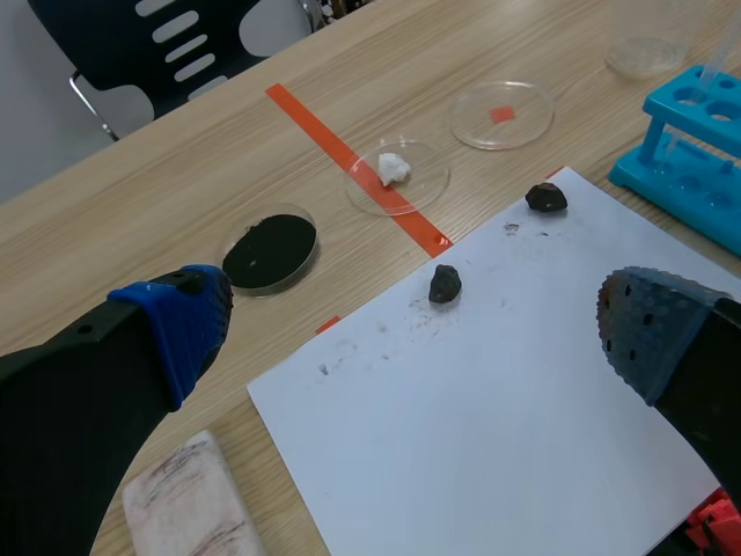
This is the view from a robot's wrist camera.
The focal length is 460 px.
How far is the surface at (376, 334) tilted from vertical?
About 90 degrees
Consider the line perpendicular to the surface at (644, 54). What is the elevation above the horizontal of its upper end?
About 12 degrees
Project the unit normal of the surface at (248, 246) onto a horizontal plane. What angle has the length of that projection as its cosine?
About 88 degrees
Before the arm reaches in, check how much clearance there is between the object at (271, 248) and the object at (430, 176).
About 0.038m
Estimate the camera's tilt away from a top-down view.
About 37 degrees
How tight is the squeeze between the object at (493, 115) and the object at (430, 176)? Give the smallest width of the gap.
About 0.022m
